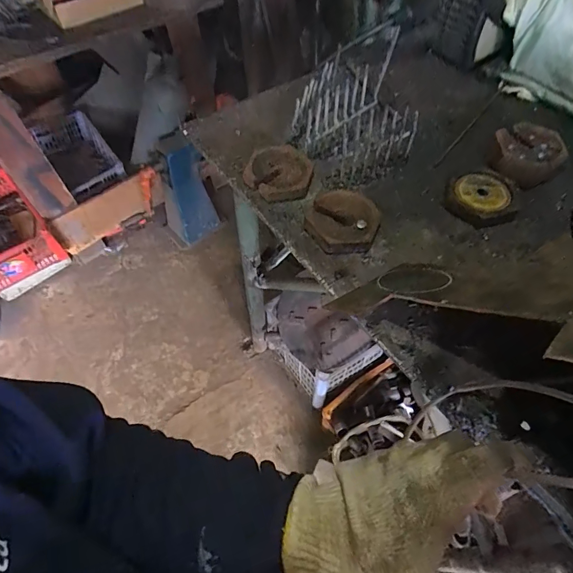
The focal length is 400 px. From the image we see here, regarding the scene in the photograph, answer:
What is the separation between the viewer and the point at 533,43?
0.713 metres

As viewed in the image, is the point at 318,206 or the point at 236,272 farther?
the point at 236,272

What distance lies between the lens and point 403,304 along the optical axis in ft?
1.680

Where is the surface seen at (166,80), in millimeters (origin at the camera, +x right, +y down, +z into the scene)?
(-454, -778, 1508)

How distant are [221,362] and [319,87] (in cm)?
102.3

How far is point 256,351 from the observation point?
1.419 m

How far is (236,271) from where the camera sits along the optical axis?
1.630m

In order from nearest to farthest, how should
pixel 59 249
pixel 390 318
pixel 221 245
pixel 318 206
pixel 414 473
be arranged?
pixel 414 473 → pixel 390 318 → pixel 318 206 → pixel 59 249 → pixel 221 245

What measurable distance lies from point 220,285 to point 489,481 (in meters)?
1.465

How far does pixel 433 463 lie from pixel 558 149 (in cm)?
58.0

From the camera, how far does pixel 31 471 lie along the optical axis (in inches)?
8.67

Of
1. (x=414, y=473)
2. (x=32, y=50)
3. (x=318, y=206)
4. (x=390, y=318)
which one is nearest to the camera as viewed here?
(x=414, y=473)

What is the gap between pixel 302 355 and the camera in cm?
123.2

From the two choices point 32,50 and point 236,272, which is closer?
point 32,50

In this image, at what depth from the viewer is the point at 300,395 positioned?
133.4 centimetres

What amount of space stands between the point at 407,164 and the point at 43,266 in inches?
53.60

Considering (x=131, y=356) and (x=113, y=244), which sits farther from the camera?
(x=113, y=244)

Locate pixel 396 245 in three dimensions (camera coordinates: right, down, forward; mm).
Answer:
(159, -60, 577)

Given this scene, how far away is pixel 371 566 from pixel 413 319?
311mm

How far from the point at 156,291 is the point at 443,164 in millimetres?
1243

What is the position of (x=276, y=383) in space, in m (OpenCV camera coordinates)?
(-0.034, 0.331, 1.366)

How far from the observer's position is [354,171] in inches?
25.12

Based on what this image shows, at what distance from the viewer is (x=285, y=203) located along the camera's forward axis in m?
0.597
